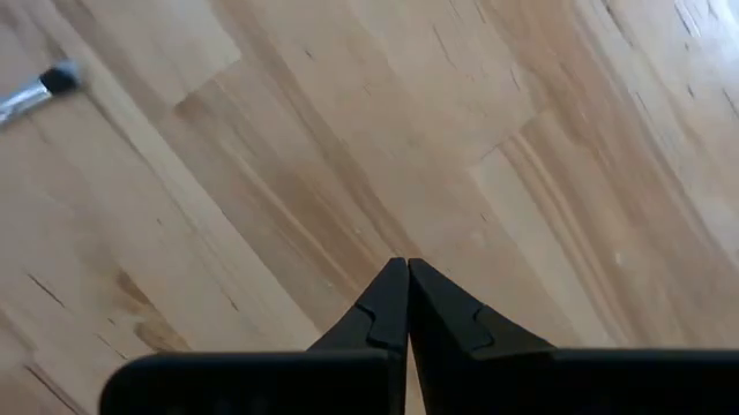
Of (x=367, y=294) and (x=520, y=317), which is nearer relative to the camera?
(x=367, y=294)

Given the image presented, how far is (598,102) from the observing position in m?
0.157

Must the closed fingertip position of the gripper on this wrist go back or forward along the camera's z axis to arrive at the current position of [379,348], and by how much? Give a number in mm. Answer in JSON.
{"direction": "back", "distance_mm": 51}

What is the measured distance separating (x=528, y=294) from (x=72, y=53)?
0.202 meters

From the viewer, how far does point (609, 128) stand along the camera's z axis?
0.159m

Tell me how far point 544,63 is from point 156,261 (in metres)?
0.175

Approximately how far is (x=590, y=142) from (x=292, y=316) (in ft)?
0.473

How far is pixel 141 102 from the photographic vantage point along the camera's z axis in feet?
0.460

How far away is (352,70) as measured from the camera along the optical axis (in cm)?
14.7

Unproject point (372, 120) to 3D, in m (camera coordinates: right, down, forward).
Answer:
(-0.002, -0.035, 0.149)

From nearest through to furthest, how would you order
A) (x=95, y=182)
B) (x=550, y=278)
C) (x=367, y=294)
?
(x=367, y=294) < (x=95, y=182) < (x=550, y=278)

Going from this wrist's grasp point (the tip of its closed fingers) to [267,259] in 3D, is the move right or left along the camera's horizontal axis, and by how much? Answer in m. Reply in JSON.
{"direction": "left", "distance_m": 0.054}

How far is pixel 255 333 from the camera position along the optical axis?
5.95 inches

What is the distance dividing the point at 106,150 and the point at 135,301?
0.059 meters

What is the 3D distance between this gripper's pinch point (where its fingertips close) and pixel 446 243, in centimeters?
5.0

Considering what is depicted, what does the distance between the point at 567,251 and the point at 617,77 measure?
3.02 inches

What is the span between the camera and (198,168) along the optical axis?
0.473 feet

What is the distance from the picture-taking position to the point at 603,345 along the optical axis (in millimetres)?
166

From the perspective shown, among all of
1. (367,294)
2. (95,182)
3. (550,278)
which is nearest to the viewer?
(367,294)

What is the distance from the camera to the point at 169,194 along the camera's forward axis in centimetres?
14.4

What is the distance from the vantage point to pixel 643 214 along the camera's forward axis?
0.535ft

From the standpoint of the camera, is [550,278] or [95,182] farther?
[550,278]

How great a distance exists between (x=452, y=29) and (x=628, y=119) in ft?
0.279

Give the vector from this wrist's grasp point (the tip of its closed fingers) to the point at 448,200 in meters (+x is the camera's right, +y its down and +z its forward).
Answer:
(0.019, -0.022, 0.045)

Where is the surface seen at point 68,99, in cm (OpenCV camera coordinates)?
(-11.4, -4.0, 13.8)

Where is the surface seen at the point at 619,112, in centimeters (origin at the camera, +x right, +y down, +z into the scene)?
(10.3, -4.1, 15.9)
